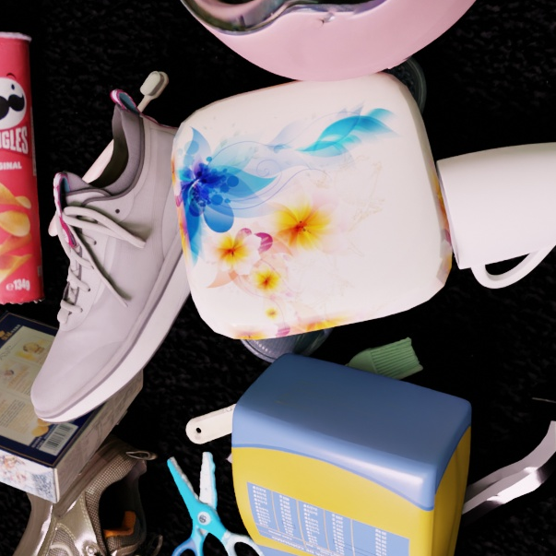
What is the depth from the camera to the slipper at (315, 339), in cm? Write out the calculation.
Opposite edges: (423, 68), (266, 361)
True span across the line of sight ≈ 25.1 cm
Span in the image = √((423 − 266)² + (361 − 68)²) = 332 px
Focal length ≈ 850 px
Depth = focal length × true span ÷ span in the image = 850 × 25.1 ÷ 332 = 64.3 cm
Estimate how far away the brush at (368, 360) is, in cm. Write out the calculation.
Opposite edges: (185, 428), (416, 354)
True span across the line of sight ≈ 20.3 cm
Span in the image = √((416 − 185)² + (428 − 354)²) = 243 px
Depth = focal length × true span ÷ span in the image = 850 × 20.3 ÷ 243 = 71.0 cm
